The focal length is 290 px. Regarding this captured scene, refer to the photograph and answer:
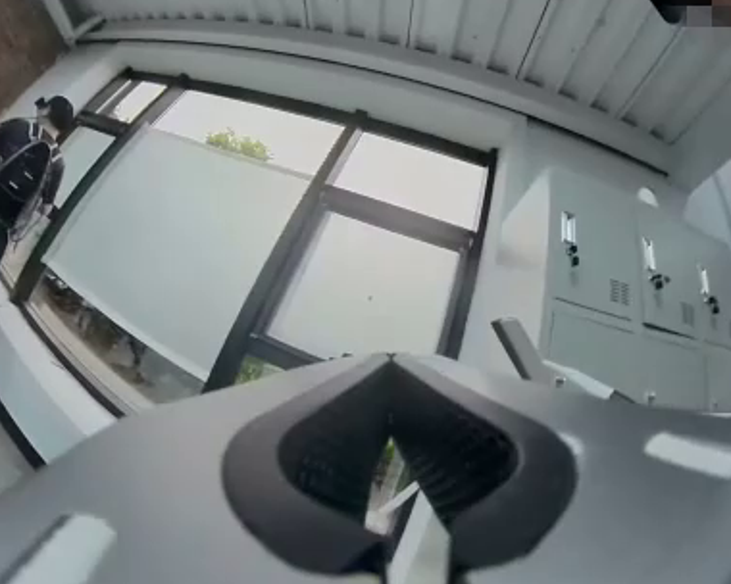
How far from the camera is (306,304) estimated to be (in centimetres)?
138.0

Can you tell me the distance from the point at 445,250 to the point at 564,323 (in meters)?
0.917

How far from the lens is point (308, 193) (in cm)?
141.9

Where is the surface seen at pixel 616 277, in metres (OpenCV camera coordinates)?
(0.651, -0.004, 0.612)

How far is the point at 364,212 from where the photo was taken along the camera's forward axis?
1.407m

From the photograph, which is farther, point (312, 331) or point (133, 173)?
point (133, 173)

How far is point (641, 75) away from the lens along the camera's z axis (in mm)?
902

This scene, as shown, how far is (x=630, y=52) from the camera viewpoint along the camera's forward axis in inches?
32.52

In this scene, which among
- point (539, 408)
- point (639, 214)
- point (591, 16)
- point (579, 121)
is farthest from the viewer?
point (579, 121)

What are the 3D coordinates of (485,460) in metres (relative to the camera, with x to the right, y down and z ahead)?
(0.030, 0.046, 0.071)

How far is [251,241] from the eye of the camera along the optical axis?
4.788 ft

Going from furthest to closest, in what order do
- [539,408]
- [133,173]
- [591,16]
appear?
[133,173] > [591,16] > [539,408]

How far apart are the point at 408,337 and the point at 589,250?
860mm

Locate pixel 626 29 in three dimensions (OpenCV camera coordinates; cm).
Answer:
(132.5, -124.5, 73.1)

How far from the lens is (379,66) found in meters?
1.347

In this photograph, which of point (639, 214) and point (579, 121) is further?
point (579, 121)

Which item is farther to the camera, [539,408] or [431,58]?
[431,58]

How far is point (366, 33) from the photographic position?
4.335 feet

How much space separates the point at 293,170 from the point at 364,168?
0.423 metres

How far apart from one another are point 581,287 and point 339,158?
134.1cm

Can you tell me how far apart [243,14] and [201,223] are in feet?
4.965

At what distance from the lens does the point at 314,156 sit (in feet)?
5.355

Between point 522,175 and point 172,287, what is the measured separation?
1836mm
